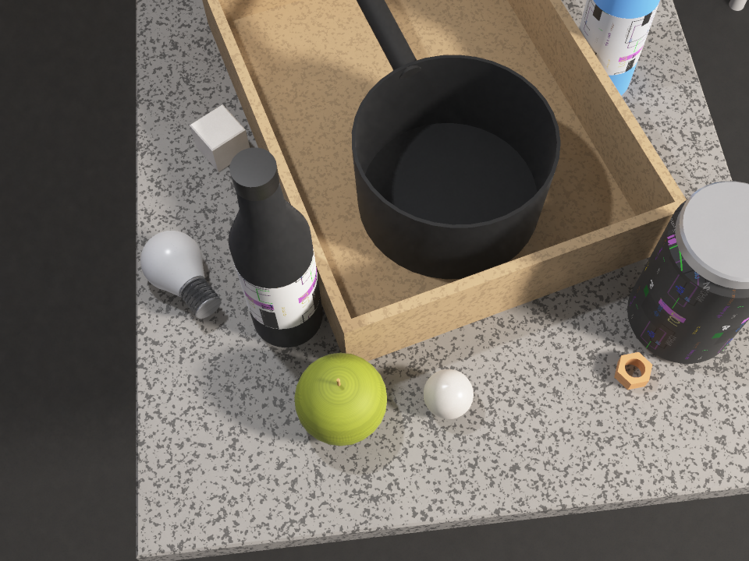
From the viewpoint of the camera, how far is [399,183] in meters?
0.855

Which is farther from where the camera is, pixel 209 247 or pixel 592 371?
pixel 209 247

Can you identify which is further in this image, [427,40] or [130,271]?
[130,271]

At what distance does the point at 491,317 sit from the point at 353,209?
0.522 feet

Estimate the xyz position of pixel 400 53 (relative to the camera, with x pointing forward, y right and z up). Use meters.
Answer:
(0.803, 0.022, 0.194)

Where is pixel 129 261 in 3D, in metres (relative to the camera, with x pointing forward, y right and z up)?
(1.573, -0.408, 0.032)

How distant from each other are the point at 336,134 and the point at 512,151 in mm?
165

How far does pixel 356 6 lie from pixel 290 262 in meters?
0.391

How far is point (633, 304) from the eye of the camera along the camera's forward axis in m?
0.778

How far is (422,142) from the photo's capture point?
874 millimetres

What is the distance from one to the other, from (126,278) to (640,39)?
0.996 m

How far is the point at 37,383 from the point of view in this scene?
4.852 feet

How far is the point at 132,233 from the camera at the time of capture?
5.238 ft

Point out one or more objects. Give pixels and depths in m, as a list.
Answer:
- nut [637, 362]: 0.774 m
- bottle [273, 254]: 0.656 m

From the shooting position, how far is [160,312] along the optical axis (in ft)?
2.652

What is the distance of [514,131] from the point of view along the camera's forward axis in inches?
33.48

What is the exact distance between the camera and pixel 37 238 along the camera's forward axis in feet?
5.232

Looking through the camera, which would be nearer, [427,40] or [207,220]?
[207,220]
